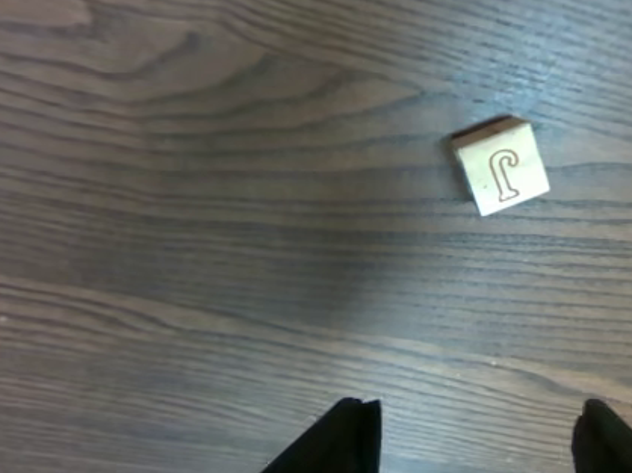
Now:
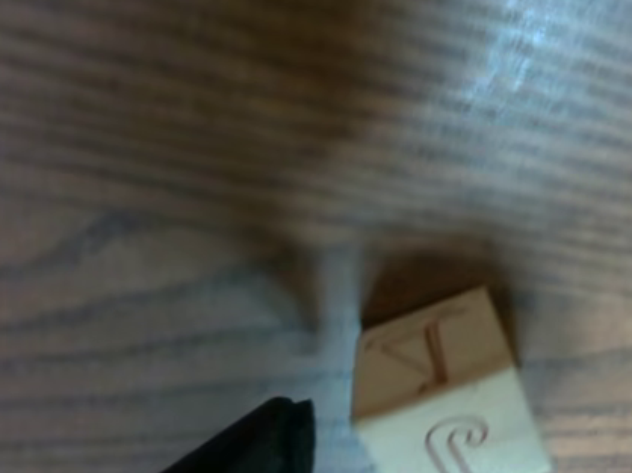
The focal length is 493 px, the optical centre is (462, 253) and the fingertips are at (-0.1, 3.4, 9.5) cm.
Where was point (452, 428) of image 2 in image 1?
[502, 155]
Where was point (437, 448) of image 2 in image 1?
[495, 166]
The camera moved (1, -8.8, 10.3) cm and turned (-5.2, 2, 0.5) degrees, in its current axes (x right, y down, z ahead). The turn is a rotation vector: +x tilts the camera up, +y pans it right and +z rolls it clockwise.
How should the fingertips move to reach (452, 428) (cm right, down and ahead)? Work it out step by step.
In image 1: (502, 155)
Lens distortion: small
With the camera's turn undone = (502, 155) rotated by (5.2, -2, -0.5) degrees = (484, 107)
Shift in y = 107 − 428 = -321 px
Pixels from centre = 107 − 253 = -146 px
Depth = (focal length × move down − pixels from centre × move ahead) / shift = (493 × (-8.8) − (-146) × 10.3) / (-321) = (-4338.4 − (-1503.8)) / (-321) = -2834.6 / (-321) = 8.8 cm
Right of the camera = (x − centre x) × depth / focal length = (452 − 462) × 8.8 / 493 = -0.2 cm
Down from the camera = (y − centre y) × depth / focal length = (428 − 253) × 8.8 / 493 = 3.1 cm
Offset = (right, down, depth) − fingertips = (-0.2, 3.1, 8.8) − (-0.1, 3.4, 9.5) = (-0.1, -0.3, -0.7) cm
Would the fingertips close on that exact spot? yes
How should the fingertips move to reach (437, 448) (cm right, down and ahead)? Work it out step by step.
In image 1: (495, 166)
Lens distortion: small
With the camera's turn undone = (495, 166) rotated by (5.2, -2, -0.5) degrees = (477, 119)
Shift in y = 119 − 448 = -329 px
Pixels from centre = 119 − 253 = -134 px
Depth = (focal length × move down − pixels from centre × move ahead) / shift = (493 × (-8.8) − (-134) × 10.3) / (-329) = (-4338.4 − (-1380.2)) / (-329) = -2958.2 / (-329) = 9.0 cm
Right of the camera = (x − centre x) × depth / focal length = (437 − 462) × 9.0 / 493 = -0.5 cm
Down from the camera = (y − centre y) × depth / focal length = (448 − 253) × 9.0 / 493 = 3.6 cm
Offset = (right, down, depth) − fingertips = (-0.5, 3.6, 9.0) − (-0.1, 3.4, 9.5) = (-0.4, 0.2, -0.5) cm
Would the fingertips close on that exact spot? yes
